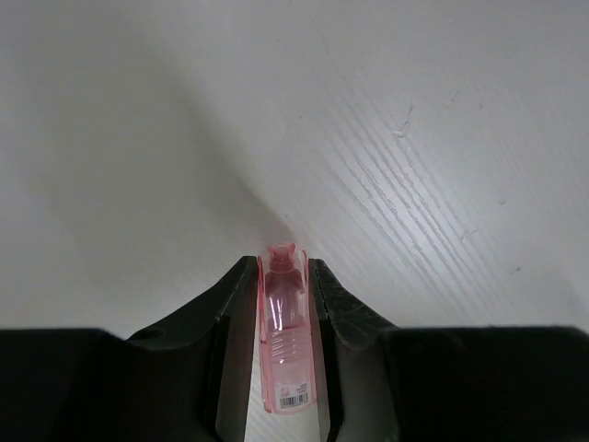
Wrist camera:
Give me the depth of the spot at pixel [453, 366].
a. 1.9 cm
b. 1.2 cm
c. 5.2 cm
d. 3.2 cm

d

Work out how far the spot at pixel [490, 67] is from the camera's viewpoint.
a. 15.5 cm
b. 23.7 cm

a

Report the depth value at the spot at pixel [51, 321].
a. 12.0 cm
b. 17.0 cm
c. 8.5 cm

b

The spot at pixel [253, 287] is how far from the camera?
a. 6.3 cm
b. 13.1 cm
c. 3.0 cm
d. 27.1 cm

b

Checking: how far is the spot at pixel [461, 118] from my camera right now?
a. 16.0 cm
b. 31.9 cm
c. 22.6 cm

a

